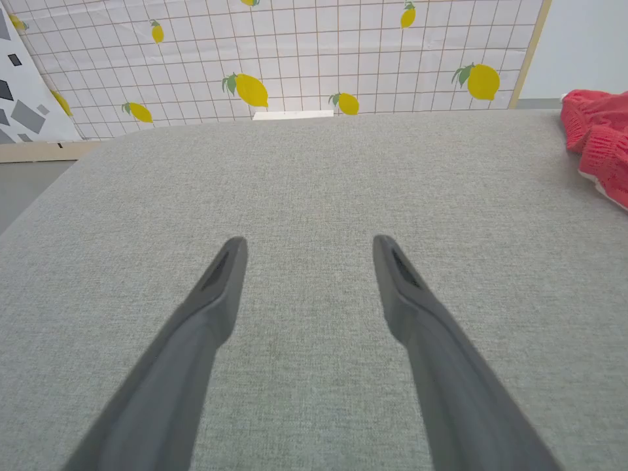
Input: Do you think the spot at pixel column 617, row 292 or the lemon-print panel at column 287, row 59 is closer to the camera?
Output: the spot at pixel column 617, row 292
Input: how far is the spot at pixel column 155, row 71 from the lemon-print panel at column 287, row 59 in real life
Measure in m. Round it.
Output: ~0.35m
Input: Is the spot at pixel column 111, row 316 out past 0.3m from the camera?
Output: no
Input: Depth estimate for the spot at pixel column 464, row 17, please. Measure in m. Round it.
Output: ~0.68m
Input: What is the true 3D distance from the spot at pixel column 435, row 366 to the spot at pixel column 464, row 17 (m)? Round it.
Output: ~0.85m
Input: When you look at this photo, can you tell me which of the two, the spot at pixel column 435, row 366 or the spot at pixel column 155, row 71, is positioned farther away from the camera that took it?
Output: the spot at pixel column 155, row 71
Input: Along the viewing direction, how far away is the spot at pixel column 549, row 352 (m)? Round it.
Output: ~0.16m
